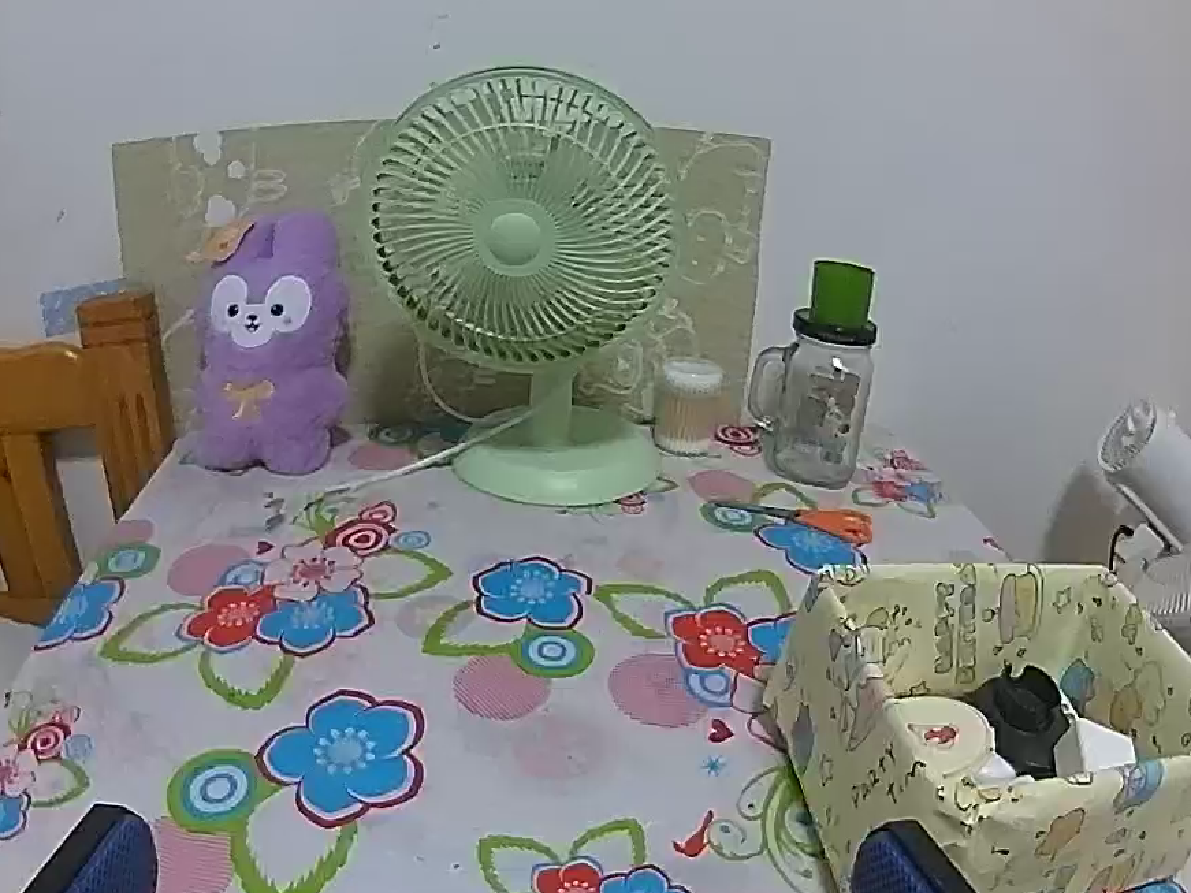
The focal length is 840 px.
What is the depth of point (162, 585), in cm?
53.9
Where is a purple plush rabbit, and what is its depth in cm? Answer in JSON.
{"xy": [272, 317], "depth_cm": 64.4}
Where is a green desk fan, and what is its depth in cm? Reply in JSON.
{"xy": [524, 194], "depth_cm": 48.6}
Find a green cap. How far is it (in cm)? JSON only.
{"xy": [842, 286], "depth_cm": 60.0}
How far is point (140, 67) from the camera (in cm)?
59.5
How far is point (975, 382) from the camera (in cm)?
77.8
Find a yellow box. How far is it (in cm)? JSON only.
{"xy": [1123, 811], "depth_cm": 25.7}
